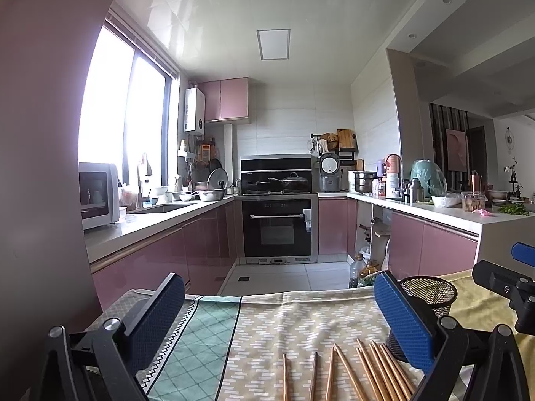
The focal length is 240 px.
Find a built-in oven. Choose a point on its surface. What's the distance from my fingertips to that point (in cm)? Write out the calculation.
Where the fingertips would meet: pixel (278, 269), depth ≈ 13.1 cm
Built-in oven: pixel (278, 227), depth ≈ 257.2 cm
Forward = object depth − fingertip depth = 257.2 − 13.1 = 244.1 cm
Right of the fingertips ≈ 0.4 cm
Down from the fingertips ≈ 17.8 cm
Distance = √(forward² + right² + down²) = √(244.1² + 0.4² + 17.8²) = 244.7 cm
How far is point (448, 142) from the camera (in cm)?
294.6
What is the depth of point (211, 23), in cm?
145.2
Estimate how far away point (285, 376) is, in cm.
23.4
